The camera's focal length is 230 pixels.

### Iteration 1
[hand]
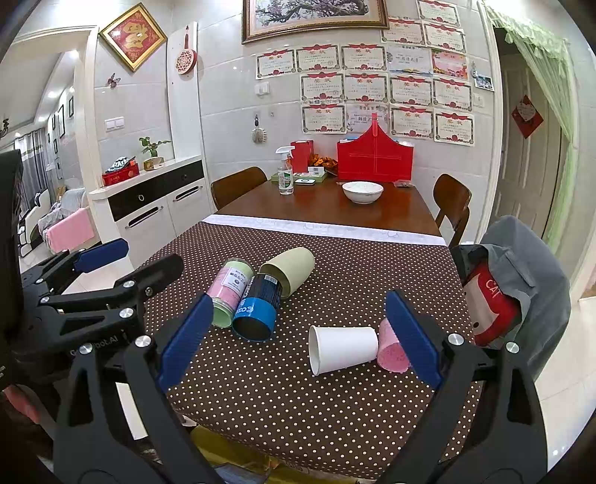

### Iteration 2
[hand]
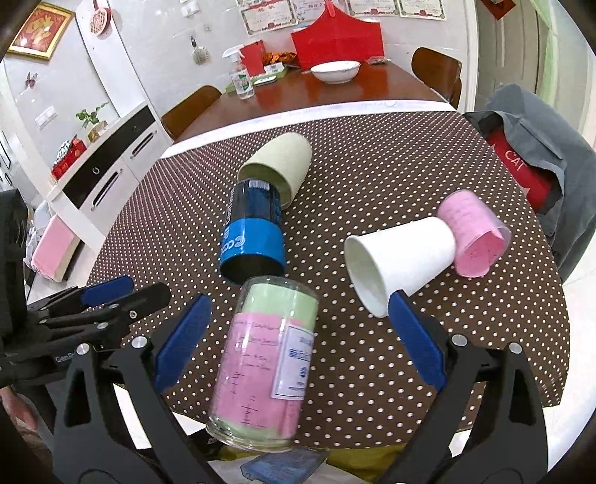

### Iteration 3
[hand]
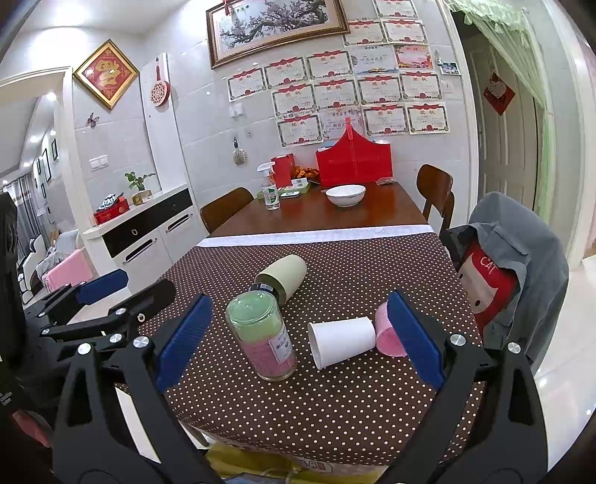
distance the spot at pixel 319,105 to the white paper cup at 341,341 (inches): 52.6
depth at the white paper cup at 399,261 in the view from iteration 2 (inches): 6.0
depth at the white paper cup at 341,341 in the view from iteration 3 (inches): 10.8
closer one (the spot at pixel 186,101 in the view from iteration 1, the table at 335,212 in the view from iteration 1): table at 335,212 in the view from iteration 1
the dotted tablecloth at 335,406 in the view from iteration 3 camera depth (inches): 9.1
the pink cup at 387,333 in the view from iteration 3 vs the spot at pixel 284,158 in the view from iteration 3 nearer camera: pink cup at 387,333 in the view from iteration 3
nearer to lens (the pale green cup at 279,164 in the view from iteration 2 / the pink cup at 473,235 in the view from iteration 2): pink cup
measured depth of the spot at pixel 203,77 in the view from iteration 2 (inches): 42.2
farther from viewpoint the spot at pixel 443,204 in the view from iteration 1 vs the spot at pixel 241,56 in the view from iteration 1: spot at pixel 241,56 in the view from iteration 1
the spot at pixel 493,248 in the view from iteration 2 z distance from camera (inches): 6.7
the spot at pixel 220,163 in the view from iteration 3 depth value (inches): 61.3
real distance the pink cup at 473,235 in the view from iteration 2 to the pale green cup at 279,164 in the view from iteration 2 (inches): 8.4
